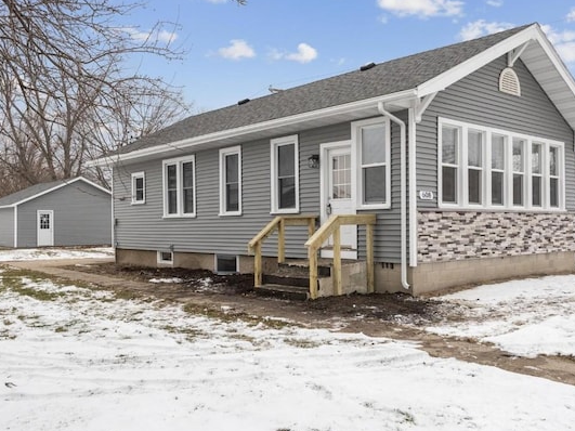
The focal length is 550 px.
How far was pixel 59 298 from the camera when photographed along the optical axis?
31.7ft

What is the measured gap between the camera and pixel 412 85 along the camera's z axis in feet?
28.0

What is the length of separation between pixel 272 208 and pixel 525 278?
5.25 metres

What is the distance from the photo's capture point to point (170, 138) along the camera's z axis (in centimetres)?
1446

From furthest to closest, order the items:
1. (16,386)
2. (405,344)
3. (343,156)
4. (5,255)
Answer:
(5,255) → (343,156) → (405,344) → (16,386)

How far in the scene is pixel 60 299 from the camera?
9.54 metres

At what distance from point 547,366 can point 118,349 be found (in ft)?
13.7

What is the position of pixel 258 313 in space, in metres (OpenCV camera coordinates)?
(-0.41, 1.37, 7.72)

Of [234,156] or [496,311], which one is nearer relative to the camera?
[496,311]

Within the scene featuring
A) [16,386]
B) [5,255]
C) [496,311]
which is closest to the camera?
[16,386]

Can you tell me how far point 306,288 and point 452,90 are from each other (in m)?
4.31

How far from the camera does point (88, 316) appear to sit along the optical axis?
778cm

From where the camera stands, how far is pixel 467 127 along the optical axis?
391 inches

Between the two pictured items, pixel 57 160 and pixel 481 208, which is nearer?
pixel 57 160

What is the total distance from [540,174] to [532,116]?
126 centimetres

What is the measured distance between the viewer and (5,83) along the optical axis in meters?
4.61

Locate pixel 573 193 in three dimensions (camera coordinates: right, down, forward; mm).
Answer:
(6614, -514, 12791)

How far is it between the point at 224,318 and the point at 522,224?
695cm

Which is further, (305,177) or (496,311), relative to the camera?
(305,177)

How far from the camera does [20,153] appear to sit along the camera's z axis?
18.6 ft

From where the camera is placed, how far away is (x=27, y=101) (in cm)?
468

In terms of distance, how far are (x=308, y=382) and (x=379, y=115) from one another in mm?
5802

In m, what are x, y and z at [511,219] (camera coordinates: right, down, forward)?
(4.45, 0.07, 10.98)
